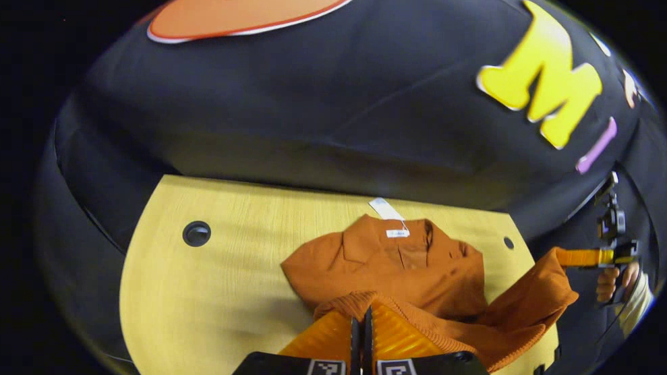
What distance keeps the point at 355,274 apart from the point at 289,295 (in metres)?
0.108

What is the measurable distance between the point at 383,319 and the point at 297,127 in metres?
0.238

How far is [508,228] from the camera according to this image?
520 mm

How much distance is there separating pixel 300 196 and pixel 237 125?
0.212 meters

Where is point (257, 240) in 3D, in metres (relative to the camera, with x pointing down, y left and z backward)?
(0.094, 0.128, -0.330)

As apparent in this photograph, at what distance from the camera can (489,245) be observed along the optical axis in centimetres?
45.7

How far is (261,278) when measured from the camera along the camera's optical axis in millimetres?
287

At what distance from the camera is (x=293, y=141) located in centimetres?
27.2

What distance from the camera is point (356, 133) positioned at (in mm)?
266

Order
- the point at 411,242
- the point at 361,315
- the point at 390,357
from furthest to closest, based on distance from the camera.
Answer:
1. the point at 411,242
2. the point at 361,315
3. the point at 390,357

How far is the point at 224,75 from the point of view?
0.179 m

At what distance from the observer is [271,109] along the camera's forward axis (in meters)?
0.226

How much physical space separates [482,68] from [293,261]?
0.400 meters

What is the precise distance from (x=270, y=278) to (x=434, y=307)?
0.275 metres

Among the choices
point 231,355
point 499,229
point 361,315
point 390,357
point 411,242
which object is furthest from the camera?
point 499,229

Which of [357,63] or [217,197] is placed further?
[217,197]

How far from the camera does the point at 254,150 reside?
280 mm

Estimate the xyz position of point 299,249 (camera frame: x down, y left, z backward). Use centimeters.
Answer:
(10.8, 5.5, -32.1)

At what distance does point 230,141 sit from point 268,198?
16.1 cm

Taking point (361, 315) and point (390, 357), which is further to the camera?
point (361, 315)

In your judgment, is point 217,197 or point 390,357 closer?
point 390,357

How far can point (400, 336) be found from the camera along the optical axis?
7.6 cm

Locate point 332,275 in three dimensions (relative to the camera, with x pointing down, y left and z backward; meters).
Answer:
(0.146, 0.004, -0.294)
